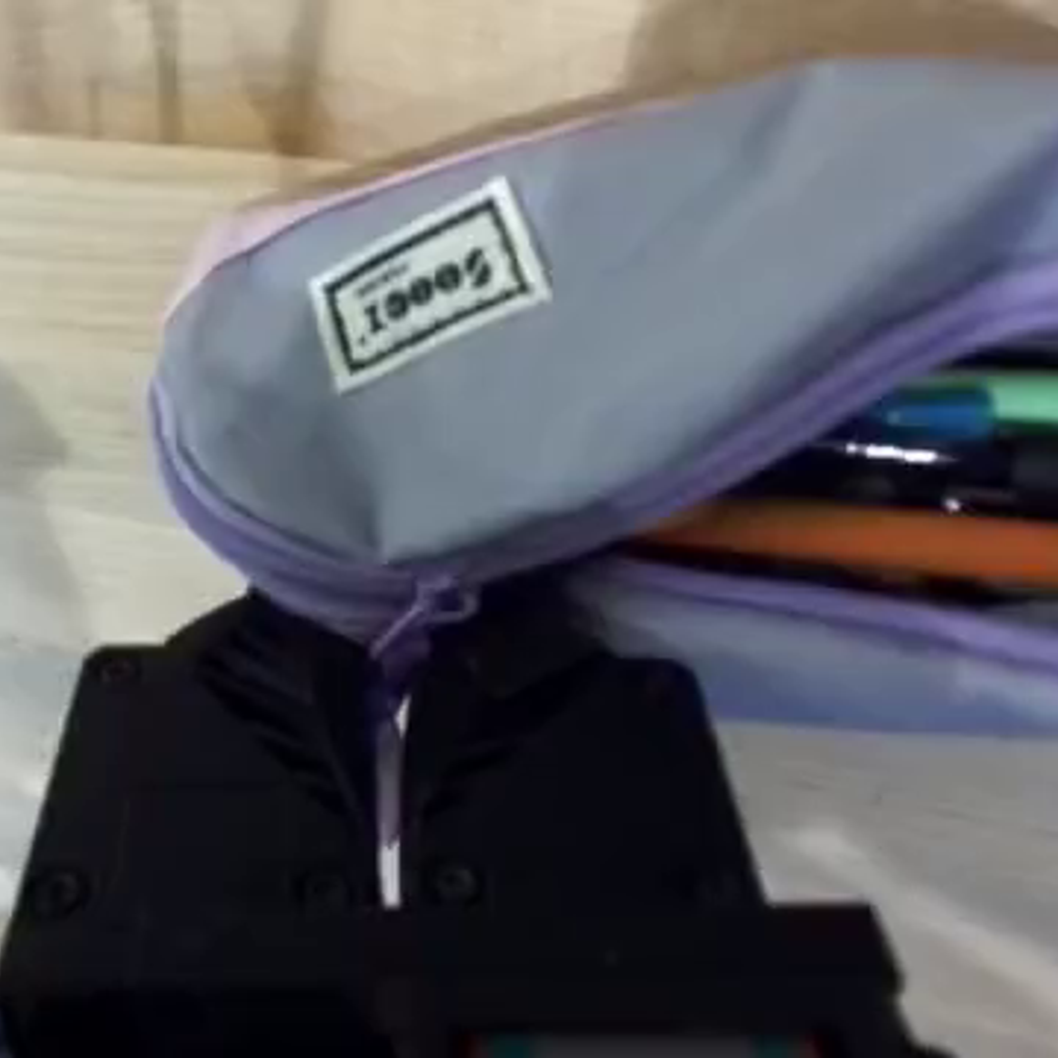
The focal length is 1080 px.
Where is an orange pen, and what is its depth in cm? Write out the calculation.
Location: (894, 545)
Opposite edges: (885, 578), (891, 508)
Span in pixels = √((891 − 885)² + (578 − 508)²) = 70 px
Physical span ≈ 1.2 cm
Distance from the camera = focal length × physical span / span in pixels = 1080 × 1.2 / 70 = 18.5 cm
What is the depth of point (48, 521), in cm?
27.8
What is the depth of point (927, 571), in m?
0.184
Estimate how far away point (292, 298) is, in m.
0.194
